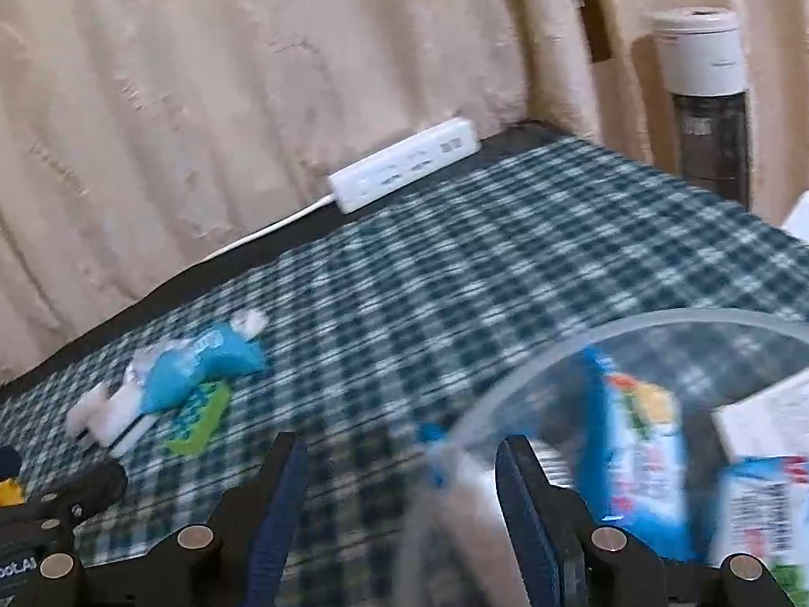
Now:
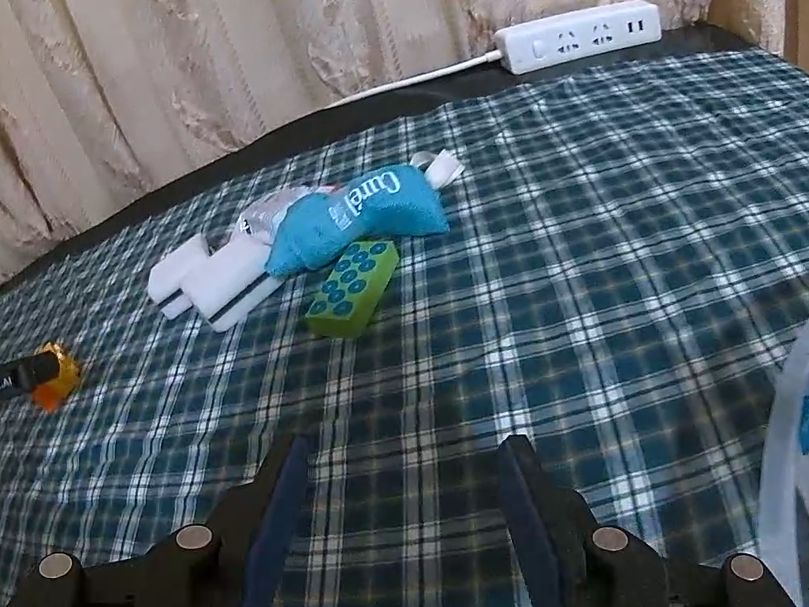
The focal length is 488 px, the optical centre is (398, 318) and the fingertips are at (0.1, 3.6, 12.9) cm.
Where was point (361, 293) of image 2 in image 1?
[199, 423]
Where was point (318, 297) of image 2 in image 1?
[175, 428]
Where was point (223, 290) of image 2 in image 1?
[118, 426]
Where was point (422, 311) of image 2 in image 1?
[240, 432]
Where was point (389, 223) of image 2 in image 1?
[220, 369]
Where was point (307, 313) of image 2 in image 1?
[168, 440]
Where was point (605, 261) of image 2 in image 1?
[366, 377]
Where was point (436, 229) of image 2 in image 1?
[255, 368]
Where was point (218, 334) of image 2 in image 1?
[115, 459]
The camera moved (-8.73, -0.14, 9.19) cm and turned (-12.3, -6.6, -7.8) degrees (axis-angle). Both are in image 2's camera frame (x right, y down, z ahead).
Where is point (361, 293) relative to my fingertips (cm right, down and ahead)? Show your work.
Same point in image 1: (199, 423)
Lens distortion: too large to triangulate
Estimated depth ≈ 24.6 cm
Right of the camera = (x - centre x) × depth / focal length = (361 - 398) × 24.6 / 488 = -1.9 cm
Down from the camera = (y - centre y) × depth / focal length = (293 - 318) × 24.6 / 488 = -1.3 cm
Offset = (right, down, depth) - fingertips = (-1.9, -1.3, 24.6) - (0.1, 3.6, 12.9) = (-2.0, -4.9, 11.7) cm
Would closing now pinch that exact spot? no
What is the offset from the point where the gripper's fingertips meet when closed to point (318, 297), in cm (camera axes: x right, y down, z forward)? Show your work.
Same point in image 1: (175, 428)
Lens distortion: too large to triangulate
Estimated depth ≈ 25.6 cm
Right of the camera = (x - centre x) × depth / focal length = (318 - 398) × 25.6 / 488 = -4.2 cm
Down from the camera = (y - centre y) × depth / focal length = (297 - 318) × 25.6 / 488 = -1.1 cm
Offset = (right, down, depth) - fingertips = (-4.2, -1.1, 25.6) - (0.1, 3.6, 12.9) = (-4.3, -4.7, 12.7) cm
Would closing now pinch that exact spot? no
